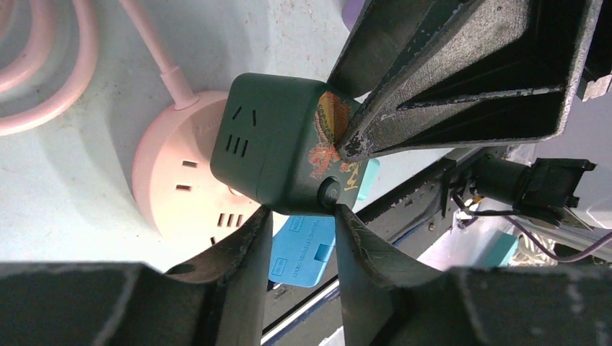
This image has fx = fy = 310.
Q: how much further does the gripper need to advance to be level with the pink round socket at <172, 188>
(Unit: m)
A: 0.012 meters
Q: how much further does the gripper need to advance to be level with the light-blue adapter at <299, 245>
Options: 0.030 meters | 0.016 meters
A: 0.030 meters
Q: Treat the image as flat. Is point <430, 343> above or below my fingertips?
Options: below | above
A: below
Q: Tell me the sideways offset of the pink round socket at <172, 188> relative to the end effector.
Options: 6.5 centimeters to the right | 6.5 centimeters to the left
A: 6.5 centimeters to the left
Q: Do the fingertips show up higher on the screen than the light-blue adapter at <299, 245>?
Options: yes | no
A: yes
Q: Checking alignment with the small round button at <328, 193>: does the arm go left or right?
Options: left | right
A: right
